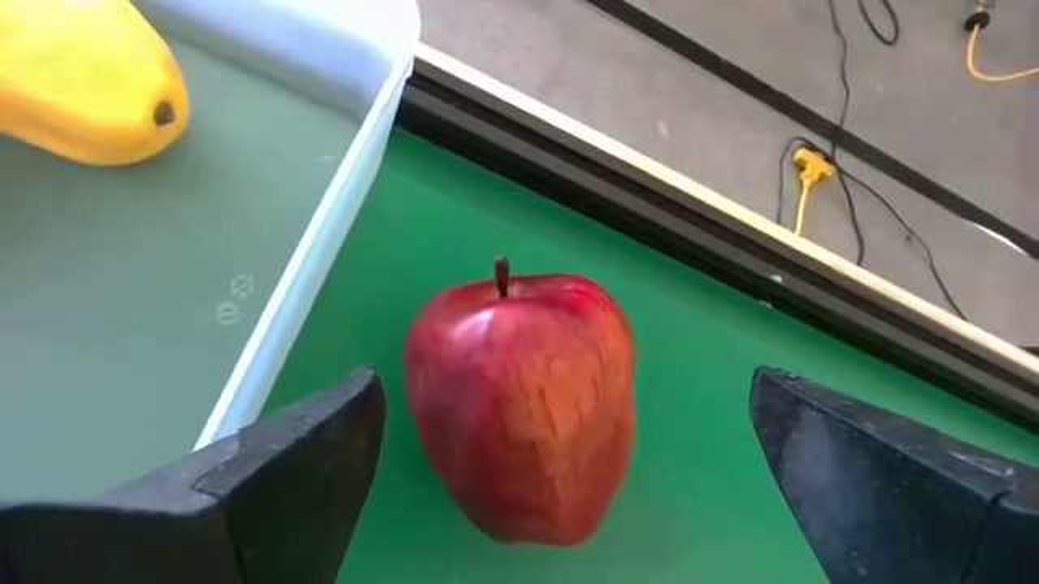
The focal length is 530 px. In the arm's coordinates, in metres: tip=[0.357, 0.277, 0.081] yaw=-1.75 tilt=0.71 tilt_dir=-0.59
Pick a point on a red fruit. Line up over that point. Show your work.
Red fruit: at (521, 346)
Spot straight below the gripper: (542, 397)
Gap right in the image ≈ -0.005 m
Gap up in the image ≈ 0.012 m
Image right, in the arm's axes = (cos(yaw), sin(yaw)) = (cos(-1.75), sin(-1.75)) = (-0.178, -0.984)
Image up, in the arm's axes = (-sin(yaw), cos(yaw)) = (0.984, -0.178)
Move = gap right × image right + gap up × image up = -0.005 × (-0.178, -0.984) + 0.012 × (0.984, -0.178) = (0.013, 0.003) m
Goal = tip + move = (0.357, 0.277) + (0.013, 0.003) = (0.370, 0.280) m
Distance to move = √(0.013² + 0.003²) = 0.013 m
Lined up before moving (within 0.02 m)? 0.013 < 0.02, so yes
